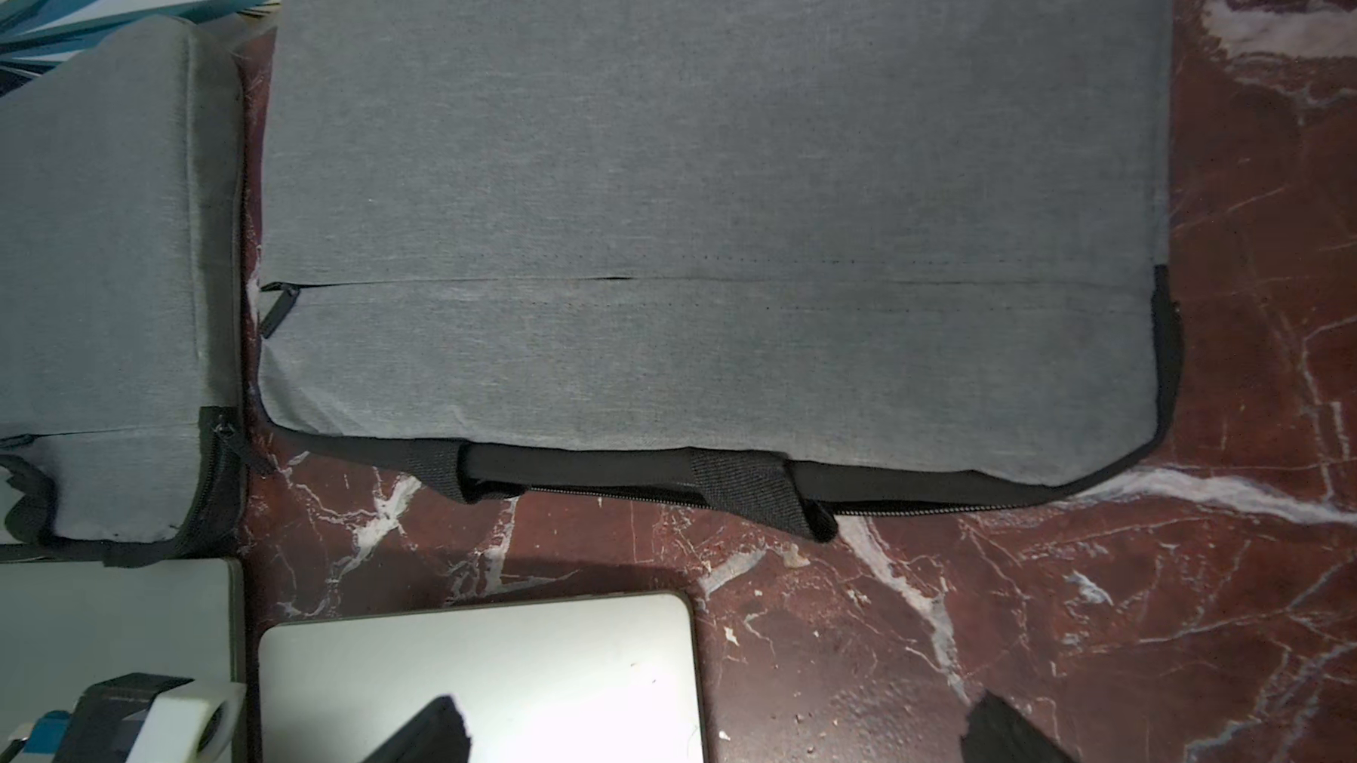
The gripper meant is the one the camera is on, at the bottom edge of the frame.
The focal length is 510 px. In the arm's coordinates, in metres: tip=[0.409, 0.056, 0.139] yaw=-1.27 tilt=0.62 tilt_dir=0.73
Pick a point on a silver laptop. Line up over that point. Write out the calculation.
Silver laptop: pixel (570, 682)
Where the gripper would land: (798, 591)
Error right in the picture ≈ -0.102 m
Error up in the picture ≈ -0.043 m
Picture right, in the arm's axes = (cos(yaw), sin(yaw)) = (cos(-1.27), sin(-1.27)) = (0.296, -0.955)
Picture up, in the arm's axes = (-sin(yaw), cos(yaw)) = (0.955, 0.296)
Move = error right × picture right + error up × picture up = -0.102 × (0.296, -0.955) + (-0.043) × (0.955, 0.296) = (-0.071, 0.085) m
Target = tip + move = (0.409, 0.056) + (-0.071, 0.085) = (0.338, 0.141) m
Distance to move = √((-0.071)² + 0.085²) = 0.111 m
Lined up before moving (within 0.02 m)? 0.111 ≥ 0.02, so no
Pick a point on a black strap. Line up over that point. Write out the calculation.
Black strap: pixel (742, 481)
Where the gripper would land: (798, 591)
Error right in the picture ≈ -0.015 m
Error up in the picture ≈ 0.043 m
Picture right, in the arm's axes = (cos(yaw), sin(yaw)) = (cos(-1.27), sin(-1.27)) = (0.296, -0.955)
Picture up, in the arm's axes = (-sin(yaw), cos(yaw)) = (0.955, 0.296)
Move = error right × picture right + error up × picture up = -0.015 × (0.296, -0.955) + 0.043 × (0.955, 0.296) = (0.037, 0.027) m
Target = tip + move = (0.409, 0.056) + (0.037, 0.027) = (0.446, 0.083) m
Distance to move = √(0.037² + 0.027²) = 0.046 m
Lined up before moving (within 0.02 m)? 0.046 ≥ 0.02, so no
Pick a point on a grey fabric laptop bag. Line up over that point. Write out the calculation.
Grey fabric laptop bag: pixel (747, 252)
Where the gripper would land: (798, 591)
Error right in the picture ≈ -0.014 m
Error up in the picture ≈ 0.124 m
Picture right, in the arm's axes = (cos(yaw), sin(yaw)) = (cos(-1.27), sin(-1.27)) = (0.296, -0.955)
Picture up, in the arm's axes = (-sin(yaw), cos(yaw)) = (0.955, 0.296)
Move = error right × picture right + error up × picture up = -0.014 × (0.296, -0.955) + 0.124 × (0.955, 0.296) = (0.114, 0.050) m
Target = tip + move = (0.409, 0.056) + (0.114, 0.050) = (0.523, 0.106) m
Distance to move = √(0.114² + 0.050²) = 0.124 m
Lined up before moving (within 0.02 m)? 0.124 ≥ 0.02, so no
